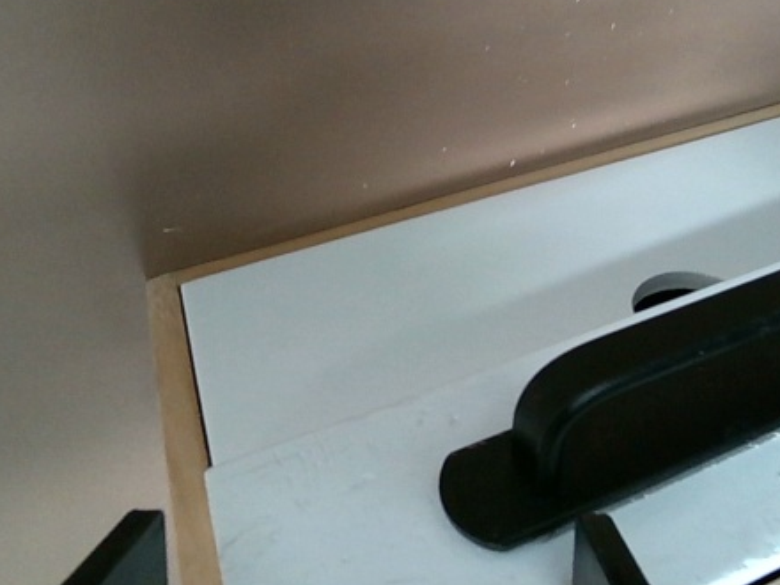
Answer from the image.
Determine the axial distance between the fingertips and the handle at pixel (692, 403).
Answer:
2.0 centimetres
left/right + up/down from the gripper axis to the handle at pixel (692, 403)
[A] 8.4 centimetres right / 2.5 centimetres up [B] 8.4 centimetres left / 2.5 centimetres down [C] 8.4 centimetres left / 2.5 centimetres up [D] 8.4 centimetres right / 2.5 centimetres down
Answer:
[A]
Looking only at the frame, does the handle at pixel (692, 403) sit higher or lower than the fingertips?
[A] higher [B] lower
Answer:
[A]
